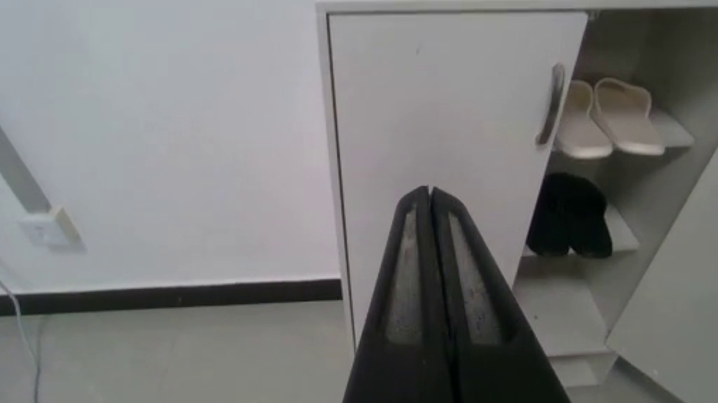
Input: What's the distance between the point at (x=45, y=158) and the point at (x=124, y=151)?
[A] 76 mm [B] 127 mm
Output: [B] 127 mm
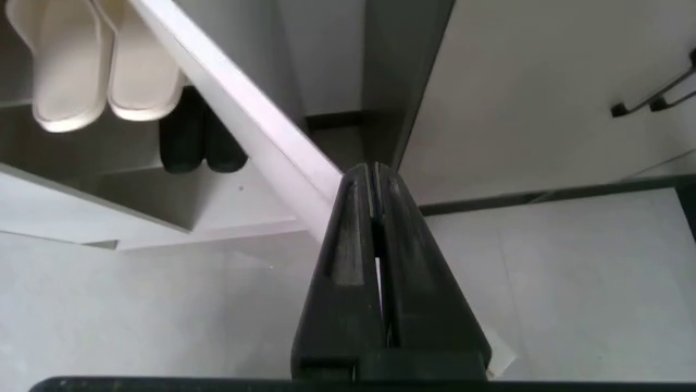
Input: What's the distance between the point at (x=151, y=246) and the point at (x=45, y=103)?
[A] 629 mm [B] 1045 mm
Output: [A] 629 mm
